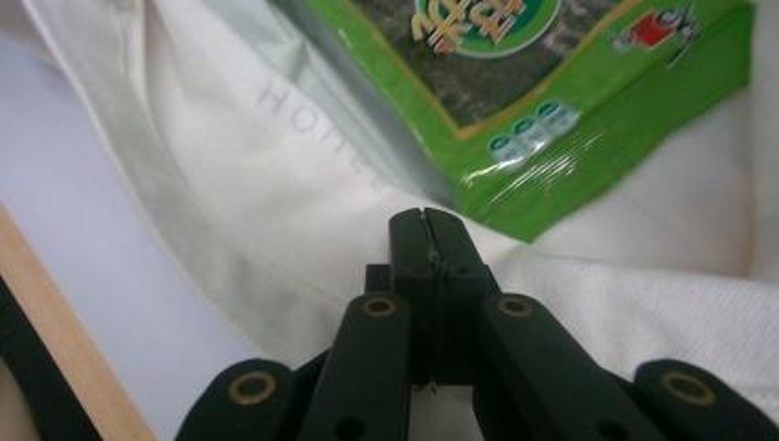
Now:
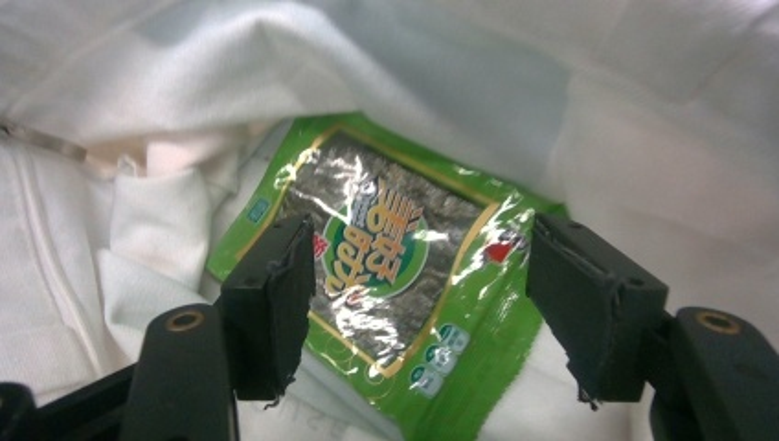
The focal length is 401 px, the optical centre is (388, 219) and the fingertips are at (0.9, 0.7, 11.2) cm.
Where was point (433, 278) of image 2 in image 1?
[551, 48]
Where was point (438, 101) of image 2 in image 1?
out of view
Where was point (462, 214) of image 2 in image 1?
out of view
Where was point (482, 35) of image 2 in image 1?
out of view
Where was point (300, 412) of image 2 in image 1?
[345, 146]
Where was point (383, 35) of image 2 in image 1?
out of view
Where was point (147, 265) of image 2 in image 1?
out of view
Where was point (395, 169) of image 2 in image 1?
out of view
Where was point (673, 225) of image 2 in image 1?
out of view
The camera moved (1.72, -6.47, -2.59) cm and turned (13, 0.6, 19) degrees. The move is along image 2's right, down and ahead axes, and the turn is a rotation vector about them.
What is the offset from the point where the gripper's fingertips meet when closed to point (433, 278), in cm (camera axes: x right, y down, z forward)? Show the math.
In image 1: (551, 48)
Lens distortion: small
With the camera's turn undone = (551, 48) rotated by (-13, -0.6, -19) degrees = (489, 108)
Parallax in y = 108 − 278 = -170 px
Pixels from centre = 108 − 219 = -111 px
Depth = (focal length × move down − pixels from centre × move ahead) / parallax = (401 × (-6.47) − (-111) × (-2.59)) / (-170) = (-2594.47 − 287.49) / (-170) = -2881.96 / (-170) = 17.0 cm
Right of the camera = (x − centre x) × depth / focal length = (433 − 388) × 17.0 / 401 = 1.9 cm
Down from the camera = (y − centre y) × depth / focal length = (278 − 219) × 17.0 / 401 = 2.5 cm
Offset = (right, down, depth) − fingertips = (1.9, 2.5, 17.0) − (0.9, 0.7, 11.2) = (1.0, 1.8, 5.8) cm
Between the fingers? no
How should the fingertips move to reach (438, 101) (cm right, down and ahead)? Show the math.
In image 1: out of view, so can't triangulate
Depth ≈ 16.2 cm
Right of the camera = (x − centre x) × depth / focal length = (438 − 388) × 16.2 / 401 = 2.0 cm
Down from the camera = (y − centre y) × depth / focal length = (101 − 219) × 16.2 / 401 = -4.8 cm
Offset = (right, down, depth) − fingertips = (2.0, -4.8, 16.2) − (0.9, 0.7, 11.2) = (1.1, -5.5, 5.0) cm
Between the fingers? no
